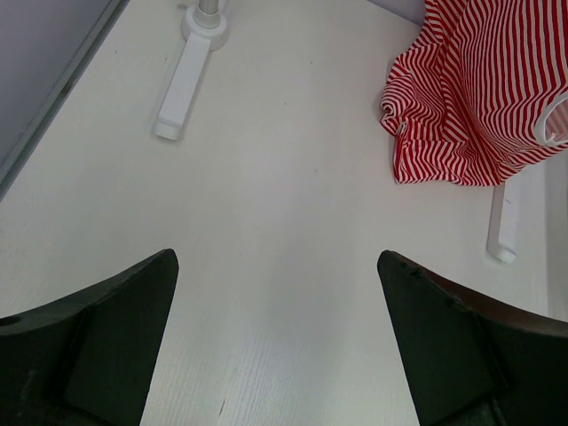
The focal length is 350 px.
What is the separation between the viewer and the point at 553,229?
548 millimetres

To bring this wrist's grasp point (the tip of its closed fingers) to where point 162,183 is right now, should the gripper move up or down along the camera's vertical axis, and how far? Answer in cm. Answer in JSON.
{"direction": "up", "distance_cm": 5.7}

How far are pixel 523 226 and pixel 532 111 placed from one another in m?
0.236

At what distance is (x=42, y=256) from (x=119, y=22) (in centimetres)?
31.5

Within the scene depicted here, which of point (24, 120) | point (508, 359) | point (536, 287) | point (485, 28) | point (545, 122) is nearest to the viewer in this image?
point (508, 359)

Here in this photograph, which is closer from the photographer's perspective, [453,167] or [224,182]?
[224,182]

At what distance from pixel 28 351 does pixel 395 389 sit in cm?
41.9

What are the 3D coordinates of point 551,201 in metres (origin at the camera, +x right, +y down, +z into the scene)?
(0.441, -0.024, 0.566)

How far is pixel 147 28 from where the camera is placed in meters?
0.459

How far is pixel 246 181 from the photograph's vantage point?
1.408ft

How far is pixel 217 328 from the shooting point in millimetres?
368

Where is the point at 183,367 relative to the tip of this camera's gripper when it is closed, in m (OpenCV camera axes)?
(-0.101, 0.134, 0.199)

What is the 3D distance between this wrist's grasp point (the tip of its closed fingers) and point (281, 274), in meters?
0.260

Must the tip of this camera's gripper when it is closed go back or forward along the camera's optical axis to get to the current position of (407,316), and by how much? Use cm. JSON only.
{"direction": "back", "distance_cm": 2.9}

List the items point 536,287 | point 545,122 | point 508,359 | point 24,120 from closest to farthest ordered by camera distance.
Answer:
point 508,359 < point 545,122 < point 24,120 < point 536,287

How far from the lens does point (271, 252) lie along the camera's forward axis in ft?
1.344

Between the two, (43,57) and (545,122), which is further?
(43,57)

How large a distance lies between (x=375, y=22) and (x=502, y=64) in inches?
9.68

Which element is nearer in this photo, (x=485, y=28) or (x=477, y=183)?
(x=485, y=28)

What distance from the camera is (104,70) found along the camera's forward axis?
424 mm

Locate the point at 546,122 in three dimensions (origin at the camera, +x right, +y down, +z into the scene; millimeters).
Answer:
(266, -96, 349)

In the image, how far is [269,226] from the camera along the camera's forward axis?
16.50 inches

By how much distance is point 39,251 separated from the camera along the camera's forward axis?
34.5 centimetres

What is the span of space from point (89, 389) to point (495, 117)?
0.489m

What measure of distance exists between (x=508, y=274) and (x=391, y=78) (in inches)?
13.43

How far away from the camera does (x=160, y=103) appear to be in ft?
1.411

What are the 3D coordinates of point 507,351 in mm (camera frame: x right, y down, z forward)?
(44, 27, 67)
